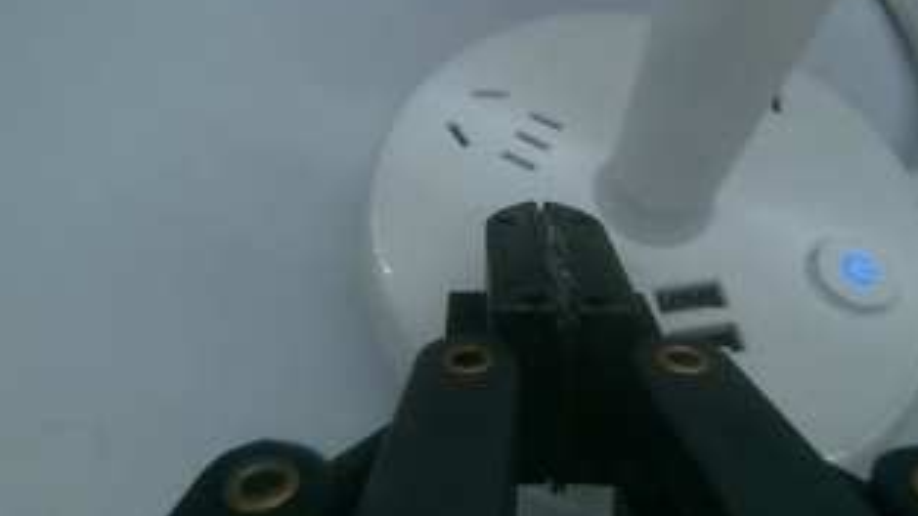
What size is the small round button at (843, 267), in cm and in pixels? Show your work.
Physical size ≈ 1.6 cm
Edges: (814, 253), (895, 293)
Size in pixels = √((895 − 814)² + (293 − 253)²) = 90 px
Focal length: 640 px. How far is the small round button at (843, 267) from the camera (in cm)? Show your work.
Depth = focal length × physical size / size in pixels = 640 × 1.6 / 90 = 11.4 cm
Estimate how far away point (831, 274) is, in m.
0.121
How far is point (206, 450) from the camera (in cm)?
13.0
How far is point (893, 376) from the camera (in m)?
0.113
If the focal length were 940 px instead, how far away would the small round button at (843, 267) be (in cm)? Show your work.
Depth = focal length × physical size / size in pixels = 940 × 1.6 / 90 = 16.7 cm
